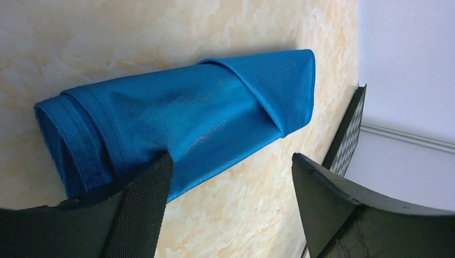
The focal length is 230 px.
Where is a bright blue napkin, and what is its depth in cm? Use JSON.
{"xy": [207, 110], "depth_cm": 14.5}
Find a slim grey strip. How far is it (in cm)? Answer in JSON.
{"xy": [435, 144], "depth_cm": 86.6}
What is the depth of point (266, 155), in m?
0.285
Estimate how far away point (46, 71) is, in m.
0.091
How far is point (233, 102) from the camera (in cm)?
16.3
